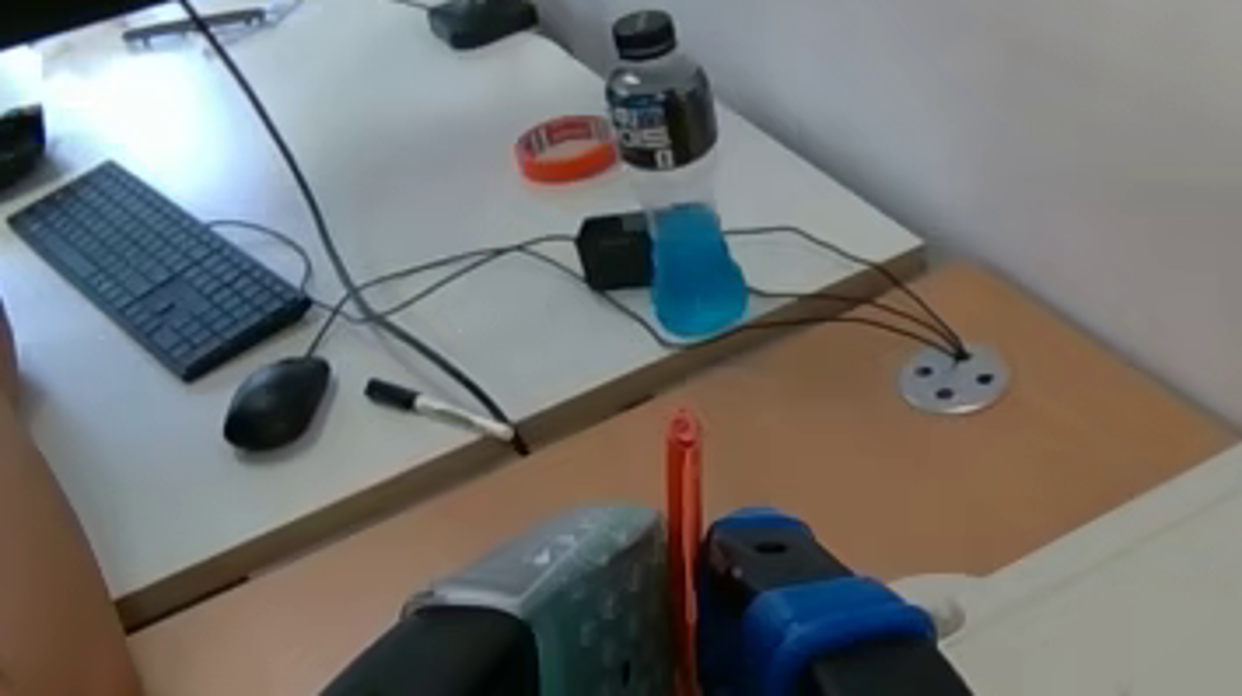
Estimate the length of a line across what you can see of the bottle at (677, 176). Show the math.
True size ≈ 22.7 cm
Opposite edges: (640, 11), (712, 332)
Apparent size = √((712 - 640)² + (332 - 11)²) = 329 px
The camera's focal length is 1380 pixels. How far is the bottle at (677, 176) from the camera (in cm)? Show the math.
Distance = focal length · true size / apparent size = 1380 · 22.7 / 329 = 95.2 cm
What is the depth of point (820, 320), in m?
1.01
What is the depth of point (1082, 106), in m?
0.85
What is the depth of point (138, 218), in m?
1.20
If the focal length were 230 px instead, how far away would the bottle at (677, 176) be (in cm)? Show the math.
Distance = focal length · true size / apparent size = 230 · 22.7 / 329 = 15.9 cm
